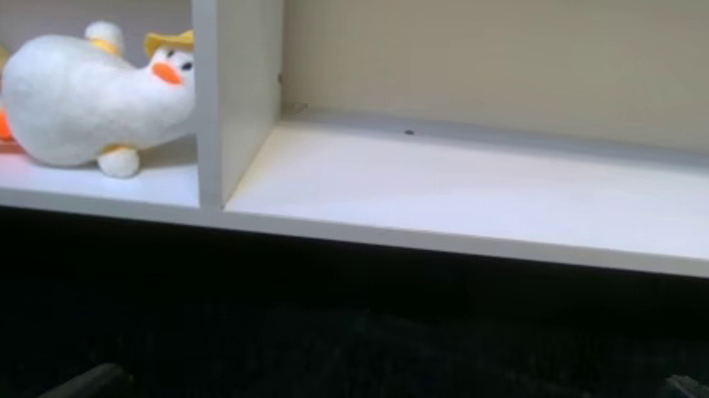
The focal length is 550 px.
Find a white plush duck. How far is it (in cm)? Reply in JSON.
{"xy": [94, 109], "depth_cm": 30.3}
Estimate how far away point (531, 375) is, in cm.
33.4
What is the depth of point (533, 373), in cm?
33.5
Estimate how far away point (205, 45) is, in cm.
26.1
